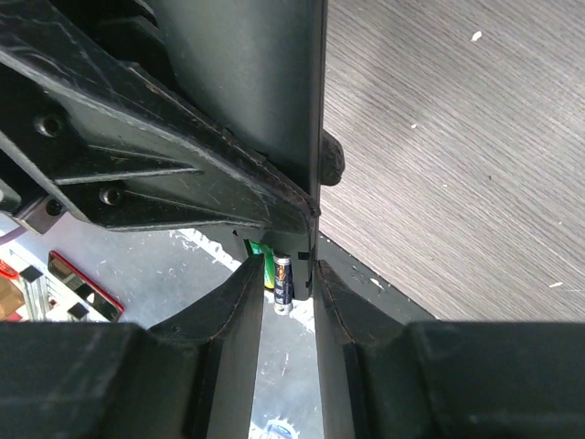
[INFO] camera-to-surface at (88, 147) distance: 4.4 inches
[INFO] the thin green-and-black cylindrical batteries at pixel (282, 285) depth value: 6.4 inches
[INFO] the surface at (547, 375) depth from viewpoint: 1.2 inches
